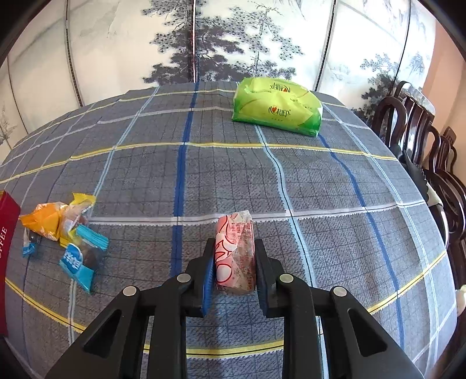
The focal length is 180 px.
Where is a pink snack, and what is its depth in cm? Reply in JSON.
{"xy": [235, 265], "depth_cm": 9.7}
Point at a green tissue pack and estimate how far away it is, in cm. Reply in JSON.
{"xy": [269, 101], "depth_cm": 22.4}
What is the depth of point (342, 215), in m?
0.16
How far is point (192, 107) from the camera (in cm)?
28.7
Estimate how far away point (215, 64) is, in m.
0.47
